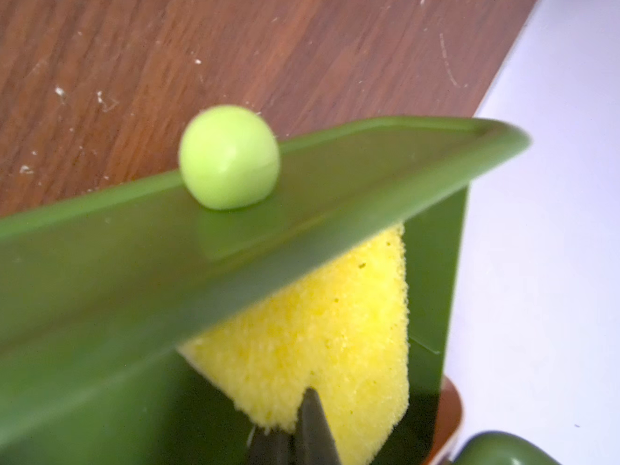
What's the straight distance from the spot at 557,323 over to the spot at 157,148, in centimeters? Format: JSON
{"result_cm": 35.8}
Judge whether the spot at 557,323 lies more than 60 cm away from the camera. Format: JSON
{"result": false}
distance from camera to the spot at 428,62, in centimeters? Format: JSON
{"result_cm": 33.6}
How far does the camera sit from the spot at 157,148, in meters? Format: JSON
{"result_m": 0.165}
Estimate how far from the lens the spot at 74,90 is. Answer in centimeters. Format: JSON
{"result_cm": 12.7}
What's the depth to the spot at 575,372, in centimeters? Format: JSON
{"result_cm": 29.7}
